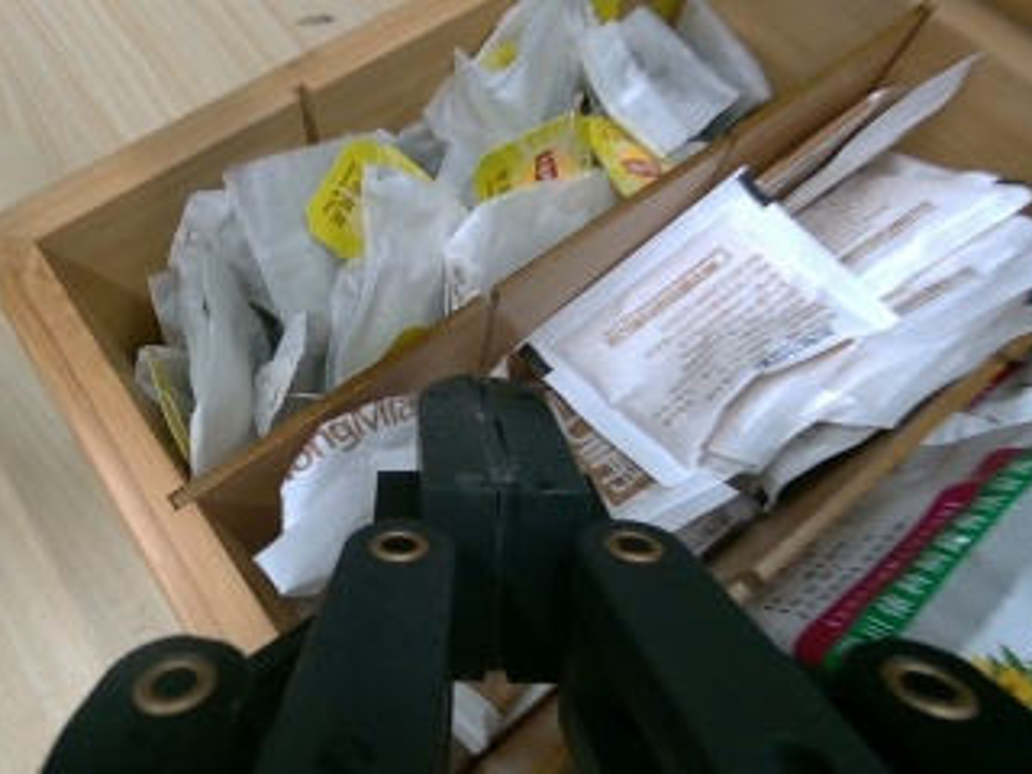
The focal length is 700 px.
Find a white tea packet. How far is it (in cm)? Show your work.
Pixel: (730, 298)
Opposite edges: (590, 422), (816, 246)
Size in the image = √((816 - 590)² + (422 - 246)²) = 286 px
Real size ≈ 6.6 cm
Depth = focal length · real size / size in the image = 700 · 6.6 / 286 = 16.2 cm
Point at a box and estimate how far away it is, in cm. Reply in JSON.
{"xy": [72, 249], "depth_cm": 15.6}
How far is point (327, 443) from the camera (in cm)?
11.3
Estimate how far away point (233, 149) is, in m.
0.163
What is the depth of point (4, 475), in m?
0.204
